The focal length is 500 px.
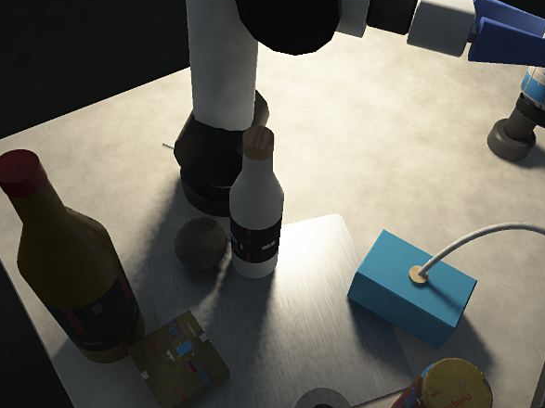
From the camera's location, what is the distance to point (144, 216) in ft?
2.284

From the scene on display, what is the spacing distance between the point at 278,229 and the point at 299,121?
0.290m

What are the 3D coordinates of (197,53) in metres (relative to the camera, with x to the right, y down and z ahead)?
(-0.076, -0.154, 0.518)

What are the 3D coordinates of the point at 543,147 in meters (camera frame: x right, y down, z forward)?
(0.454, -0.094, 0.809)

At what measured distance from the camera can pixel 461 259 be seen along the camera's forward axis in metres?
0.676

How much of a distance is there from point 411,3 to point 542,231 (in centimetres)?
26.1

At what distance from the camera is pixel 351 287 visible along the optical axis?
61.0cm

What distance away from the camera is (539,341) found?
61.0 cm

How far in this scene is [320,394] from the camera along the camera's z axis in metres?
0.544

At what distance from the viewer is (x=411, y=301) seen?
55.9cm

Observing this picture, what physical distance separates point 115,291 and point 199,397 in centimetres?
16.0

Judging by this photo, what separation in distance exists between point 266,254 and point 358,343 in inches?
6.13

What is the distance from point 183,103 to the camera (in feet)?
2.714

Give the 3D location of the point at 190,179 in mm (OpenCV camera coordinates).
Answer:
(-111, -34, 693)

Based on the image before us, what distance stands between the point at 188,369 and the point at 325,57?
609mm

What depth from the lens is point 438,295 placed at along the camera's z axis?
1.855 feet

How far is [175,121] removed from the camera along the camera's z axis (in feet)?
2.632
